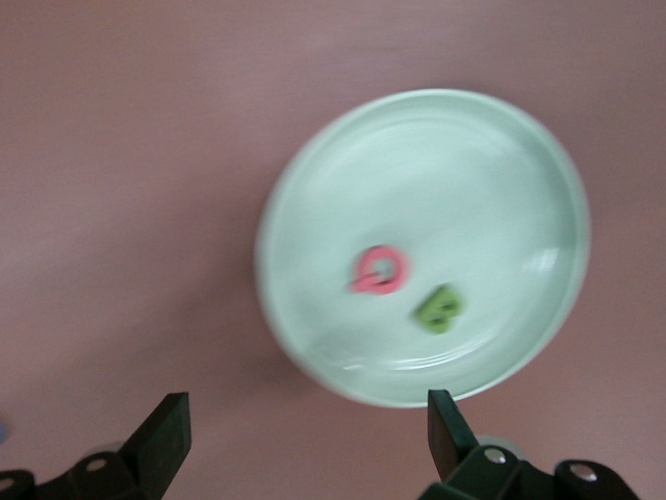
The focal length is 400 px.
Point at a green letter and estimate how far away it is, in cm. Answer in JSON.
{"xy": [437, 308], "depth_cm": 27.0}
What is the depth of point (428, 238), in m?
0.26
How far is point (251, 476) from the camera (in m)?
0.30
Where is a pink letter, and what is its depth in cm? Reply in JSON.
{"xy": [379, 271], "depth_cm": 26.1}
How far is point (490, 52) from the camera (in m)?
0.24
